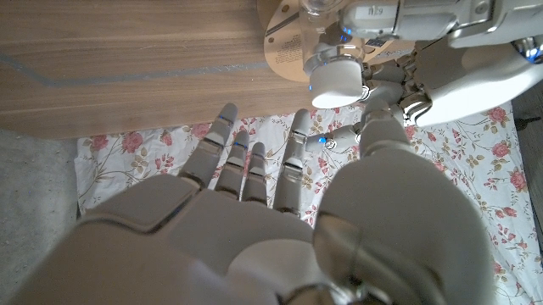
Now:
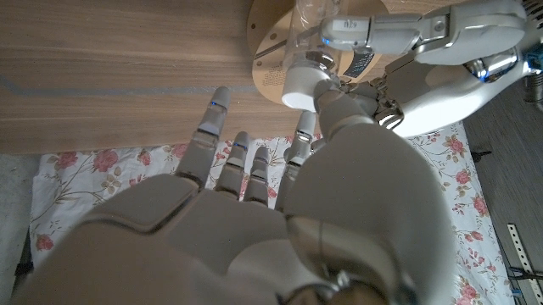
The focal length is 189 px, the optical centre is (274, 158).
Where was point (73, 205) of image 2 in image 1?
[109, 183]
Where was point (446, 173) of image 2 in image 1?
[481, 145]
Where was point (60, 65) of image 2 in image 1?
[79, 55]
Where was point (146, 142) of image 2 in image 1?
[167, 123]
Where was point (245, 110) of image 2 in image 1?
[259, 87]
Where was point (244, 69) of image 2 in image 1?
[256, 44]
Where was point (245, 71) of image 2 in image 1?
[257, 47]
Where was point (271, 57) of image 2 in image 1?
[284, 32]
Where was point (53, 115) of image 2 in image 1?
[80, 103]
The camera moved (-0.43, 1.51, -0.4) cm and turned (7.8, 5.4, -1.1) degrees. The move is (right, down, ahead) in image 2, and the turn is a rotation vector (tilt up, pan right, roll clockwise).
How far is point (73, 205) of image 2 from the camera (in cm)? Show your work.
Same point in image 1: (109, 183)
Lens distortion: small
With the camera's turn undone = (109, 183) rotated by (-7.8, -5.4, 1.1) degrees = (68, 210)
Disparity in x = 68 - 73 = -5 px, too small to triangulate
Depth: about 49.5 cm
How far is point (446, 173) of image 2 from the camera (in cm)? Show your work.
Same point in image 1: (481, 145)
Lens distortion: small
With the camera's turn undone = (481, 145) rotated by (-7.8, -5.4, 1.1) degrees = (446, 174)
Disparity in y = 174 - 173 = 1 px, too small to triangulate
Depth: about 81.4 cm
